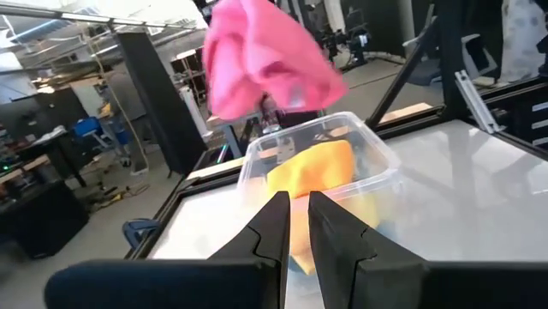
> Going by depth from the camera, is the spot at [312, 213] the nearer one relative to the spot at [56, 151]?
yes
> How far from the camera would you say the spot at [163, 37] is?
about 4.69 m
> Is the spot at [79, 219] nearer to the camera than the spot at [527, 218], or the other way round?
the spot at [527, 218]
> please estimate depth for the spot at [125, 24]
about 4.49 m
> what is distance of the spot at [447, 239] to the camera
about 0.36 m
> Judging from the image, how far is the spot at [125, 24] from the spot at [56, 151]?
about 2.28 m
